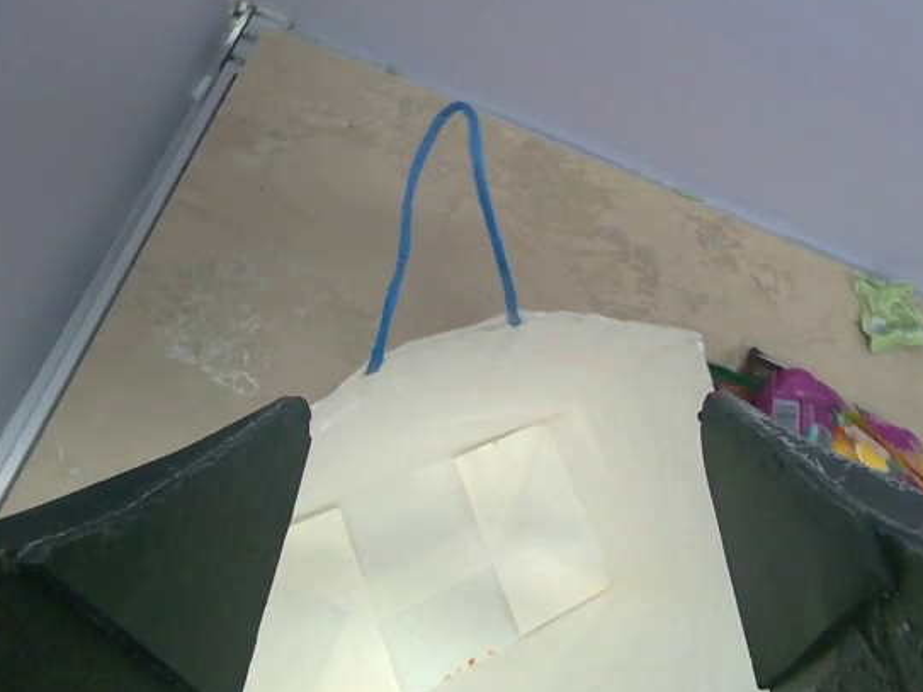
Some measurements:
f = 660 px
Question: Relative to the gripper, is the bag at [503, 533] on the left? Return a boolean.
Answer: True

